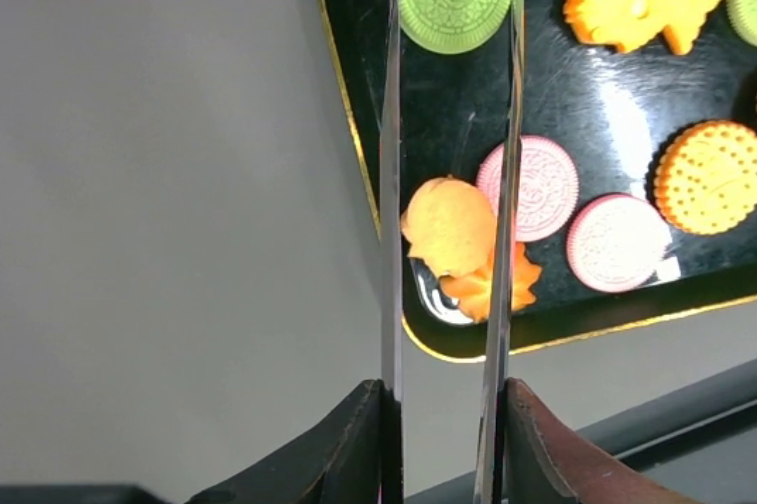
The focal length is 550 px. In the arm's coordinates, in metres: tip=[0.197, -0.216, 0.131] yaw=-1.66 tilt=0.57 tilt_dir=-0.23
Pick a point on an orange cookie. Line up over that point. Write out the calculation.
Orange cookie: pixel (454, 230)
Spot straight below the gripper: (424, 289)
Offset right in the image ≈ 0.012 m
Offset up in the image ≈ 0.030 m
Image right, in the arm's axes = (cos(yaw), sin(yaw)) = (cos(-1.66), sin(-1.66)) = (-0.089, -0.996)
Image up, in the arm's axes = (-sin(yaw), cos(yaw)) = (0.996, -0.089)
Move = offset right × image right + offset up × image up = 0.012 × (-0.089, -0.996) + 0.030 × (0.996, -0.089) = (0.029, -0.015) m
Target = tip + move = (0.197, -0.216) + (0.029, -0.015) = (0.226, -0.231) m
Length of the move = √(0.029² + (-0.015)²) = 0.033 m
Lined up before moving (within 0.02 m)? 0.033 ≥ 0.02, so no
